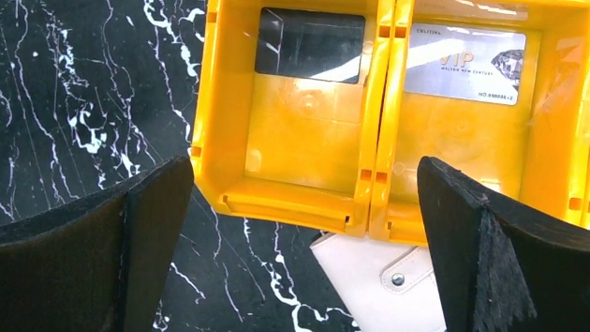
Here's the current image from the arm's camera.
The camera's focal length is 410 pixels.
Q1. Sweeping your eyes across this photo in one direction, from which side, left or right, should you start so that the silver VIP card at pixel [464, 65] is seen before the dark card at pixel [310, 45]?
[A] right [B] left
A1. A

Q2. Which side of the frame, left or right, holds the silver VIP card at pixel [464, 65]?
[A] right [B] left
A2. A

